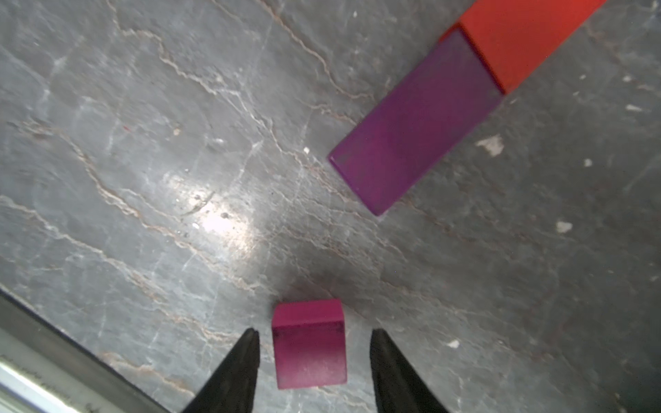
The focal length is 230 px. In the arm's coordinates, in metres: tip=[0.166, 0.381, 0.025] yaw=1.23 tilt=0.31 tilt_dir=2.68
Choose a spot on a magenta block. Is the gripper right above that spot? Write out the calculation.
Magenta block: pixel (310, 342)
Where the gripper would land: (322, 339)
Error right in the image: about -0.005 m
Error up in the image: about -0.001 m
Image right, in the arm's axes = (cos(yaw), sin(yaw)) = (cos(1.23), sin(1.23)) = (0.334, 0.942)
Image up, in the arm's axes = (-sin(yaw), cos(yaw)) = (-0.942, 0.334)
Move = error right * image right + error up * image up = -0.005 * (0.334, 0.942) + (-0.001) * (-0.942, 0.334) = (-0.001, -0.005) m
New position = tip + move = (0.166, 0.381) + (-0.001, -0.005) = (0.165, 0.376) m
Length of the move = sqrt((-0.001)^2 + (-0.005)^2) = 0.005 m
Lined up (within 0.02 m)? 0.005 < 0.02, so yes
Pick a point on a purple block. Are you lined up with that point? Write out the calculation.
Purple block: pixel (411, 121)
Where the gripper would land: (322, 339)
Error right in the image: about 0.030 m
Error up in the image: about 0.080 m
Image right, in the arm's axes = (cos(yaw), sin(yaw)) = (cos(1.23), sin(1.23)) = (0.334, 0.942)
Image up, in the arm's axes = (-sin(yaw), cos(yaw)) = (-0.942, 0.334)
Move = error right * image right + error up * image up = 0.030 * (0.334, 0.942) + 0.080 * (-0.942, 0.334) = (-0.065, 0.055) m
New position = tip + move = (0.166, 0.381) + (-0.065, 0.055) = (0.101, 0.436) m
Length of the move = sqrt((-0.065)^2 + 0.055^2) = 0.085 m
Lined up (within 0.02 m)? 0.085 >= 0.02, so no
